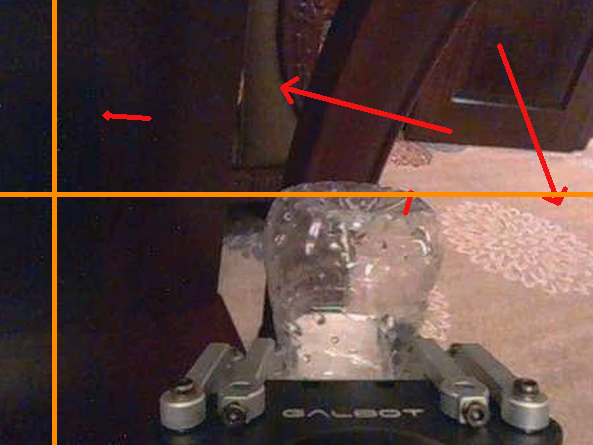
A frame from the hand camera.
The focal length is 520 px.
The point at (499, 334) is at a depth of 101.2 centimeters.
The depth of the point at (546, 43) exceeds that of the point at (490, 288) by 71.6 centimeters.
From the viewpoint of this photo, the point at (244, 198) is 113.1 centimeters away.
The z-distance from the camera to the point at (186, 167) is 73.7 centimeters.
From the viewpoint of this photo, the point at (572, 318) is 109.9 centimeters away.
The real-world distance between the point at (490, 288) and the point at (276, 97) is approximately 62.9 centimeters.
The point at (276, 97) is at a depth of 104.5 centimeters.
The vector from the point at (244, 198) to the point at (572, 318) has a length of 76.3 centimeters.
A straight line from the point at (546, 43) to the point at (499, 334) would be 132.7 centimeters long.
